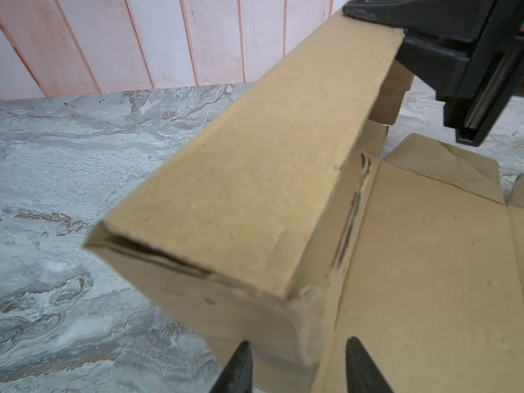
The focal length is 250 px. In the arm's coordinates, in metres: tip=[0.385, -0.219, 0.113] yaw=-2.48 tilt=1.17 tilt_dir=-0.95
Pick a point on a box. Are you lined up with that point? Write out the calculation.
Box: pixel (462, 308)
Where the gripper would land if lowered vertically: (283, 391)
Gap right in the image ≈ 0.156 m
Gap up in the image ≈ 0.056 m
Image right, in the arm's axes = (cos(yaw), sin(yaw)) = (cos(-2.48), sin(-2.48)) = (-0.789, -0.614)
Image up, in the arm's axes = (-sin(yaw), cos(yaw)) = (0.614, -0.789)
Move = gap right × image right + gap up × image up = 0.156 × (-0.789, -0.614) + 0.056 × (0.614, -0.789) = (-0.089, -0.140) m
Goal = tip + move = (0.385, -0.219) + (-0.089, -0.140) = (0.296, -0.359) m
Distance to move = √((-0.089)² + (-0.140)²) = 0.166 m
Lined up (within 0.02 m)? 0.166 ≥ 0.02, so no
